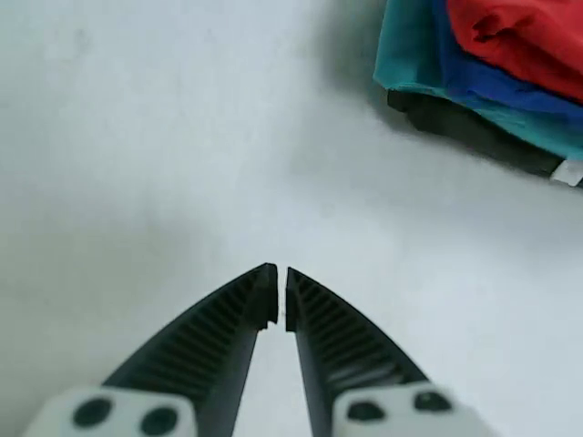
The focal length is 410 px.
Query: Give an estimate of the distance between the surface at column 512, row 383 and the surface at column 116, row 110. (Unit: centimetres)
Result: 22.5
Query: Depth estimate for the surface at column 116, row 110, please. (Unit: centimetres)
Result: 19.1
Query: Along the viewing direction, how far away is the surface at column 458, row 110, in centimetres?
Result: 18.2
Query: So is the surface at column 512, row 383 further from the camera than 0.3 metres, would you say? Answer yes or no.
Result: No.
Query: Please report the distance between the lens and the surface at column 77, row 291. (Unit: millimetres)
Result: 169
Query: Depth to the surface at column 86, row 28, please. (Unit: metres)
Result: 0.198
